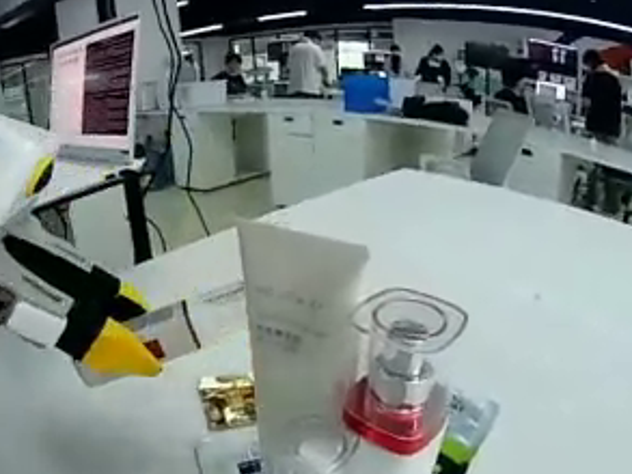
Judging by eye, the red-collared pump bottle at x=397, y=412 is 6.3 inches from the camera.
The estimated depth of the point at x=37, y=395 from the camera is 13.5 inches.
Judging by eye, the white tube at x=298, y=337 is 7.2 inches from the camera.
